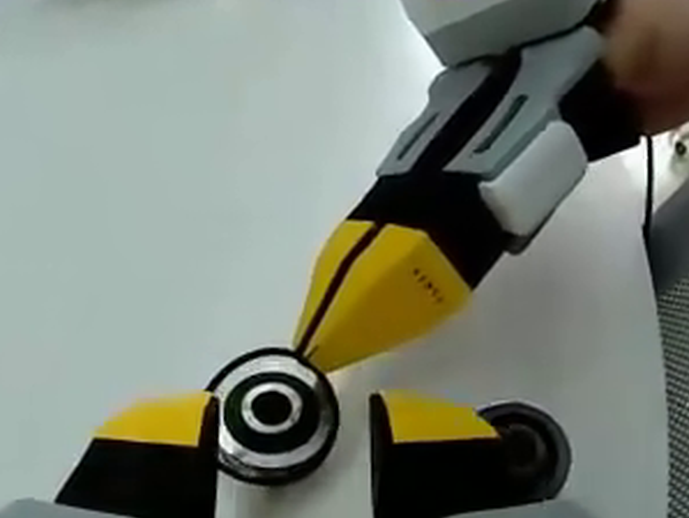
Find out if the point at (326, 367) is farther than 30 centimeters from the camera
no
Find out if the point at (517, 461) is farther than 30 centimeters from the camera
no
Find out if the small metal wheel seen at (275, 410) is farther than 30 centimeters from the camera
no
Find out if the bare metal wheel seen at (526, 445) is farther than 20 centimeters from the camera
no
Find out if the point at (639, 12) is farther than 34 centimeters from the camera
no
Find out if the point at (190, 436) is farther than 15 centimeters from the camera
no
